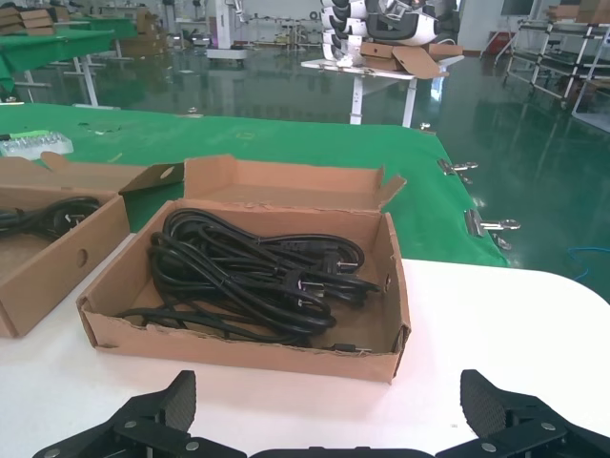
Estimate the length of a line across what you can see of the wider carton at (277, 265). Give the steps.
True span ≈ 24.9 cm
Edge pixels: (124, 249), (403, 278)
Span in pixels = √((403 − 124)² + (278 − 249)²) = 281 px
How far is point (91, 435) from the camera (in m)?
0.097
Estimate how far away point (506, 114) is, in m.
3.479
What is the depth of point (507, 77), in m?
4.738
